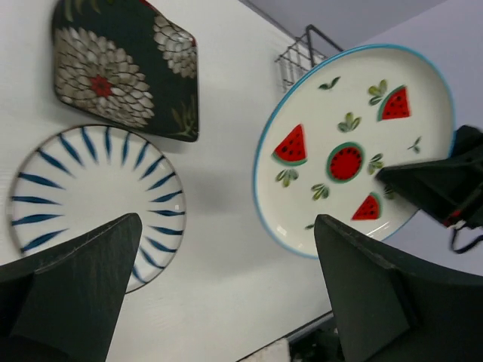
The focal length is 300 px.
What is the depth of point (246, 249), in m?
0.510
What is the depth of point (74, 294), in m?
0.090
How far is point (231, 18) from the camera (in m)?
0.604
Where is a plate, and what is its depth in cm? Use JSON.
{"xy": [373, 108], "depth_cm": 25.7}
